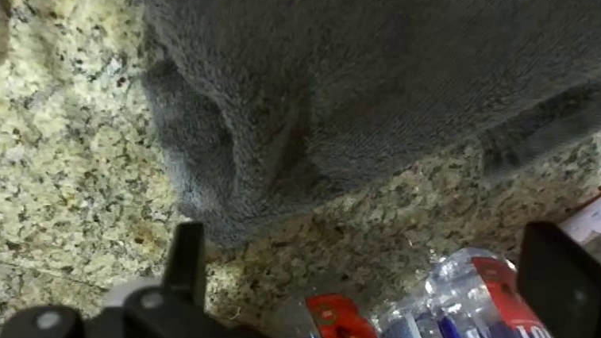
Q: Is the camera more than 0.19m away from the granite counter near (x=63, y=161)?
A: yes
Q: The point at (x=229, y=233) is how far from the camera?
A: roughly 0.272m
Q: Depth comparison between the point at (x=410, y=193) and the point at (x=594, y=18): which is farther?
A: the point at (x=410, y=193)
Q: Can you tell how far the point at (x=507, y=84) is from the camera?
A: roughly 0.277m
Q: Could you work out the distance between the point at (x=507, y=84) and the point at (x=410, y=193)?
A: roughly 0.147m
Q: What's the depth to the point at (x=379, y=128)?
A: roughly 0.272m
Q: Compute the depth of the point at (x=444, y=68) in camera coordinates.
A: roughly 0.277m
